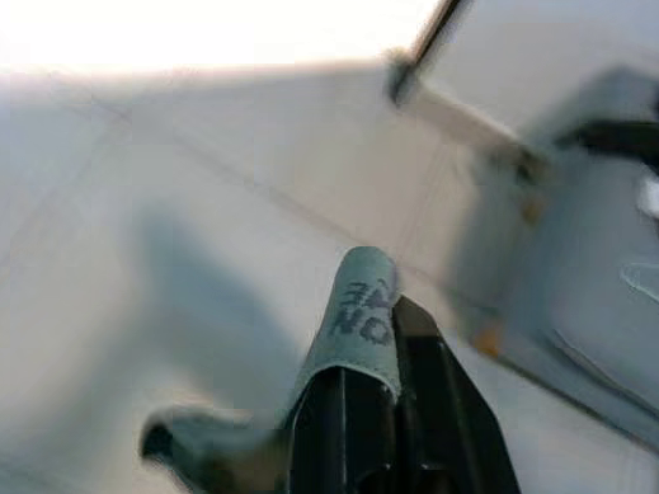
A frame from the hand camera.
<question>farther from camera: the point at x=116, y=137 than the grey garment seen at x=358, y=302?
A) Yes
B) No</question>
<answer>A) Yes</answer>
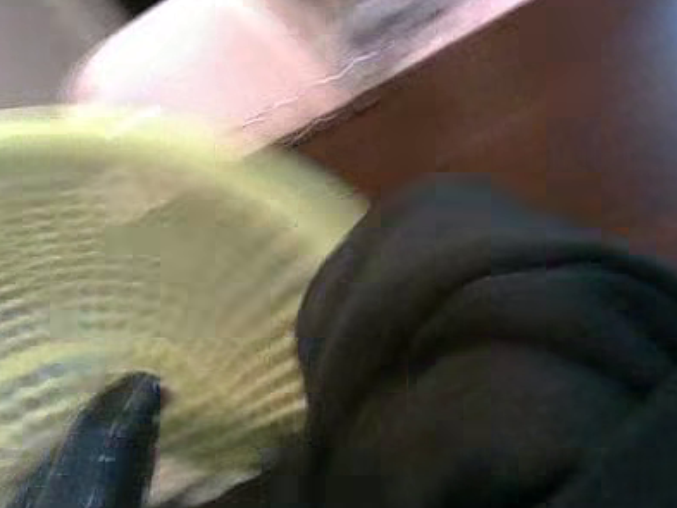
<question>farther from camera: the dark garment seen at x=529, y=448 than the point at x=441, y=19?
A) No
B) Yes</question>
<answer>A) No</answer>
